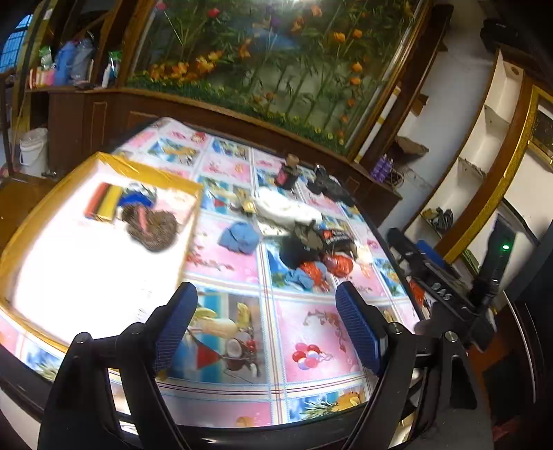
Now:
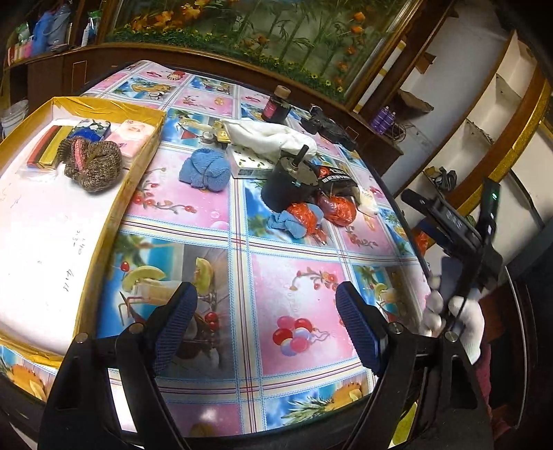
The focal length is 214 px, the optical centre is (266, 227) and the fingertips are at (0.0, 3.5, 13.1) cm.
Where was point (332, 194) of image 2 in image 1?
[334, 252]
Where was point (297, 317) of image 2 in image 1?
[308, 343]
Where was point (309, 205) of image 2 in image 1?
[316, 262]
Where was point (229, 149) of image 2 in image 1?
[254, 219]
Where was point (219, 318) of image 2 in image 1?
[256, 343]
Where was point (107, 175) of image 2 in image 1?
[167, 239]
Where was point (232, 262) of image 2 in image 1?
[262, 306]
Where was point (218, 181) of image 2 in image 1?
[250, 247]
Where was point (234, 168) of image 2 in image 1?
[259, 235]
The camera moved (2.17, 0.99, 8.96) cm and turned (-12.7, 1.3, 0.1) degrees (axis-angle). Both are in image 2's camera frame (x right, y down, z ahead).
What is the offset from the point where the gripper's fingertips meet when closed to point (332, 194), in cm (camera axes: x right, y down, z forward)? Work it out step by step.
Match in image 1: (334, 252)
Lens distortion: too large to triangulate
Depth ≈ 30.8 cm
Right of the camera ≈ 10.0 cm
Down from the camera ≈ -4.9 cm
From the fingertips = (right, down, depth) - fingertips = (10.0, -4.9, 30.8) - (0.0, 3.5, 13.1) = (10.0, -8.4, 17.7) cm
Between the fingers? no
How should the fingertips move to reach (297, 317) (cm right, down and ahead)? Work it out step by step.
Match in image 1: (308, 343)
Lens distortion: too large to triangulate
Depth ≈ 19.5 cm
Right of the camera ≈ 3.0 cm
Down from the camera ≈ 8.9 cm
From the fingertips = (right, down, depth) - fingertips = (3.0, 8.9, 19.5) - (0.0, 3.5, 13.1) = (3.0, 5.4, 6.4) cm
Between the fingers? no
